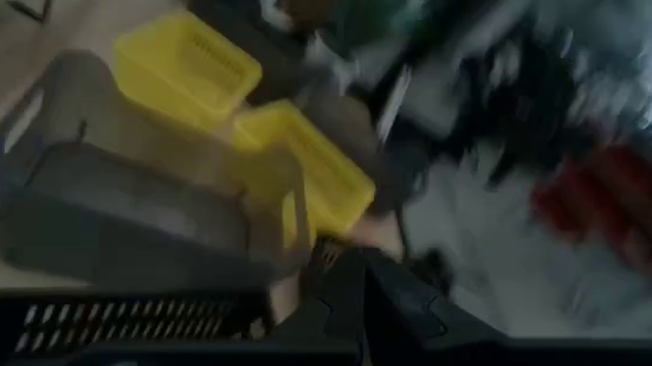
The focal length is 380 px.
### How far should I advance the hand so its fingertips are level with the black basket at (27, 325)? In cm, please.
Roughly 6.3cm ahead of the tips.

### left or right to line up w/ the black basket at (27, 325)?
Left!

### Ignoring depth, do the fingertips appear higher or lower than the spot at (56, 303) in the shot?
In the shot, the fingertips appear higher than the spot at (56, 303).

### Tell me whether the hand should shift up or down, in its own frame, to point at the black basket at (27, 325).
Go down.

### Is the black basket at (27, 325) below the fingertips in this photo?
Yes.

